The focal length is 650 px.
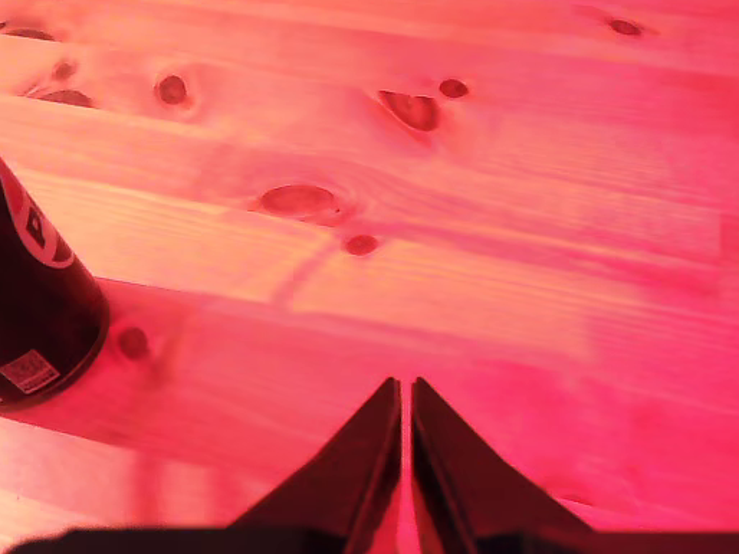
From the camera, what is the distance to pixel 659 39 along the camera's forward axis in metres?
0.350

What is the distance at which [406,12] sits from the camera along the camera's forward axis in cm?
38.1

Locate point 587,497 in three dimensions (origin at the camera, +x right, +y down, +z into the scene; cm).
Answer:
(7.5, 7.6, 22.4)

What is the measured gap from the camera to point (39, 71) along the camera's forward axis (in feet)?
1.230

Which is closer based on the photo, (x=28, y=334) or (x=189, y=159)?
(x=28, y=334)

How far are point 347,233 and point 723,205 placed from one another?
0.557ft

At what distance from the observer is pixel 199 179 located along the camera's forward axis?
32.0cm

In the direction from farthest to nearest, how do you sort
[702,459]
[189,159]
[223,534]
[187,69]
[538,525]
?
[187,69]
[189,159]
[702,459]
[538,525]
[223,534]

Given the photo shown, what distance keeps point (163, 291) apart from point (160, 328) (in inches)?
0.72

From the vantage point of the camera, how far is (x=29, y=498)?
0.240 m

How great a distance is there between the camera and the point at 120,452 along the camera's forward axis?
247mm

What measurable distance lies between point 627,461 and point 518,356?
5.4cm

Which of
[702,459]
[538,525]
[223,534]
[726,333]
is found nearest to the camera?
[223,534]

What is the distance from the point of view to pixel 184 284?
0.286 metres

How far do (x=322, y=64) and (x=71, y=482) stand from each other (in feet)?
0.788

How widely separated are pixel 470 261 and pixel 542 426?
0.077 meters

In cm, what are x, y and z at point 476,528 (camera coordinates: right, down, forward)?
(1.3, 3.0, 7.8)

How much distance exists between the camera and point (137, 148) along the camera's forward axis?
0.334 meters

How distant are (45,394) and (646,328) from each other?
0.234 metres

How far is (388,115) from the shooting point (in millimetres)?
335

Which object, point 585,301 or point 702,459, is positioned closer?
point 702,459

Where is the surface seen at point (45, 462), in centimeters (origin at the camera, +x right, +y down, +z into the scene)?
(-11.9, 6.8, 24.7)

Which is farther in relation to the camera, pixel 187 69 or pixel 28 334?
pixel 187 69
